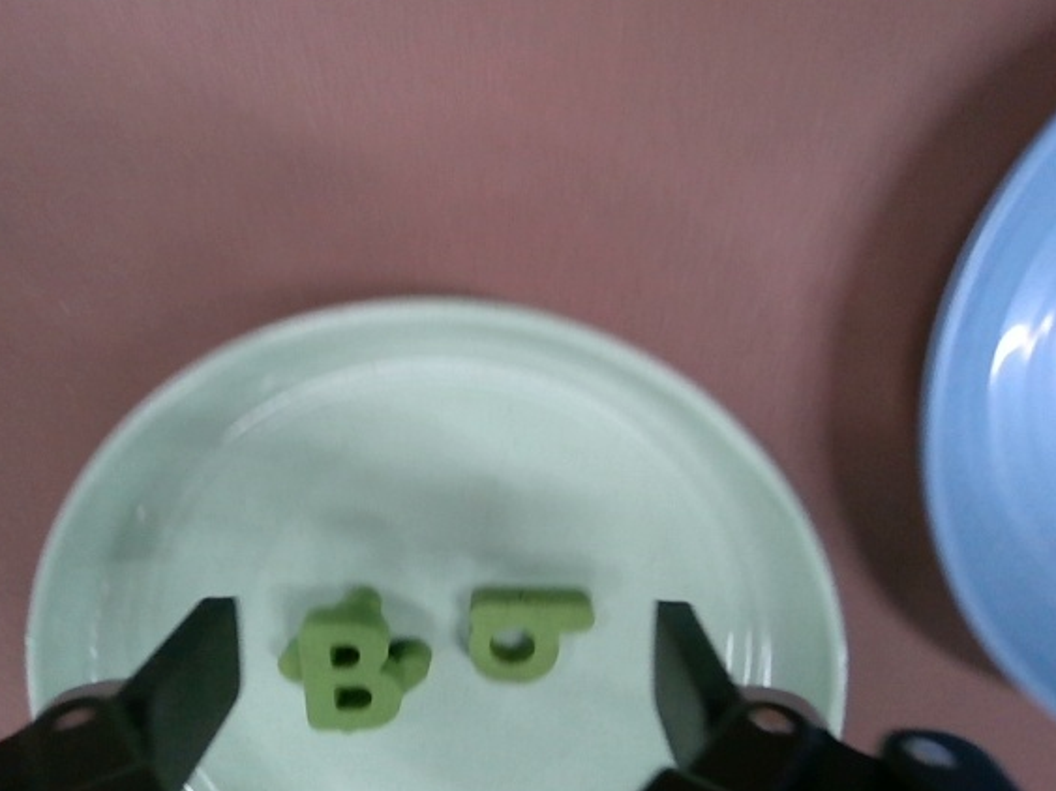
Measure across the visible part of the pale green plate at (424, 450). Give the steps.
Actual span ≈ 17.8 cm
Edge pixels: (44, 555), (822, 555)
Apparent span = 822 − 44 = 778 px
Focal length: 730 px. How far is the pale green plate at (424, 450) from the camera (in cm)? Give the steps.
Depth = focal length × actual span / apparent span = 730 × 17.8 / 778 = 16.7 cm
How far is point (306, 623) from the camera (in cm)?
18.4
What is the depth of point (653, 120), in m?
0.173
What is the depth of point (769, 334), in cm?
18.3
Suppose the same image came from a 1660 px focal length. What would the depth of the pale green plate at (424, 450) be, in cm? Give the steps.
Depth = focal length × actual span / apparent span = 1660 × 17.8 / 778 = 38.0 cm
